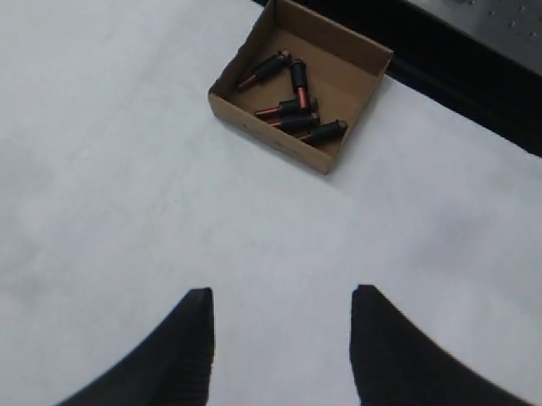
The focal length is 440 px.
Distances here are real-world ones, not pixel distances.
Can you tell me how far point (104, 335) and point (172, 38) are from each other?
1.119 feet

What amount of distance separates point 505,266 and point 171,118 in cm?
39.7

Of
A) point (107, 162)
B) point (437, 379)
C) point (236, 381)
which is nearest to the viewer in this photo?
point (437, 379)

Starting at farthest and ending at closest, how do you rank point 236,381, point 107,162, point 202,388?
point 107,162 > point 236,381 > point 202,388

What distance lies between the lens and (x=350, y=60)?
19.93 inches

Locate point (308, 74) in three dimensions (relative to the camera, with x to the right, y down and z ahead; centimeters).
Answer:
(4.5, -15.2, 51.2)

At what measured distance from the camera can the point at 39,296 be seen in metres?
0.455

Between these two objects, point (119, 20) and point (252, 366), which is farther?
point (119, 20)

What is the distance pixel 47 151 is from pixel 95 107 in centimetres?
7.2

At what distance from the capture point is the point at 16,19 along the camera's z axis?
0.531m

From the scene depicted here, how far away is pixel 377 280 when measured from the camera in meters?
0.460

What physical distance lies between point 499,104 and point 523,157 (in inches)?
2.69

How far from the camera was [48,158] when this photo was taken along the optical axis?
49.2 centimetres

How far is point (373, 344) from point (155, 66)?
1.614 ft

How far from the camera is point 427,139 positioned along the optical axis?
49.4 centimetres

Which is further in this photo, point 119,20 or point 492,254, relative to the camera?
point 119,20

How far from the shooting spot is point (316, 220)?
472 millimetres

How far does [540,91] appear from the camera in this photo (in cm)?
47.7

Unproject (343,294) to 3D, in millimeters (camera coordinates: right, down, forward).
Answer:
(75, 94, 457)

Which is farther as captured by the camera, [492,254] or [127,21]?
[127,21]

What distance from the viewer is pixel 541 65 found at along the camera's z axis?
46.5cm

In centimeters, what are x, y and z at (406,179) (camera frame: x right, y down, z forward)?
(15.0, -2.6, 48.4)

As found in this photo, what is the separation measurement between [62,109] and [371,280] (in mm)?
391
